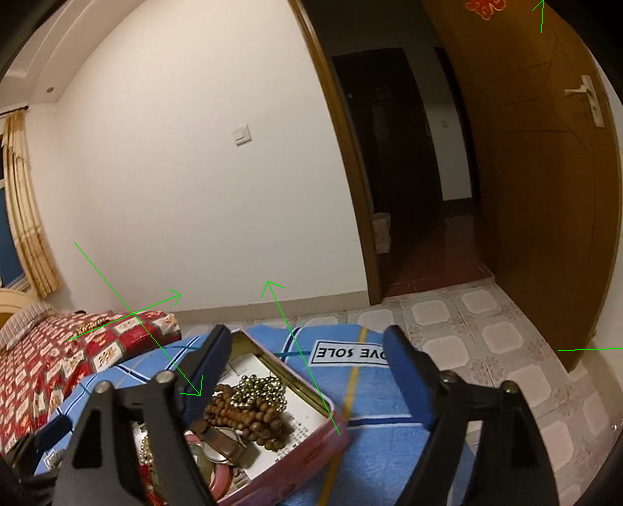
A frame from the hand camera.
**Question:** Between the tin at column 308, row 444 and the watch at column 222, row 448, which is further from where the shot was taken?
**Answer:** the watch

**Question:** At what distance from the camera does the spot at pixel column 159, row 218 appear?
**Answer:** 1.30 m

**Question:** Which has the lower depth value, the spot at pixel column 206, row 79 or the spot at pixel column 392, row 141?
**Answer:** the spot at pixel column 206, row 79

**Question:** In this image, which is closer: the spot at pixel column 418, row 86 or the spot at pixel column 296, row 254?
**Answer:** the spot at pixel column 296, row 254

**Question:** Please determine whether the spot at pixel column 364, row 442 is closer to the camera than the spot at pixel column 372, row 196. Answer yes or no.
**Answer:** yes

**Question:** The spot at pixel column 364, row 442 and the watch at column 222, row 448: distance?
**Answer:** 0.11 m

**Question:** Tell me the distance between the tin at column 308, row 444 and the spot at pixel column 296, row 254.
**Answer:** 1.18 m

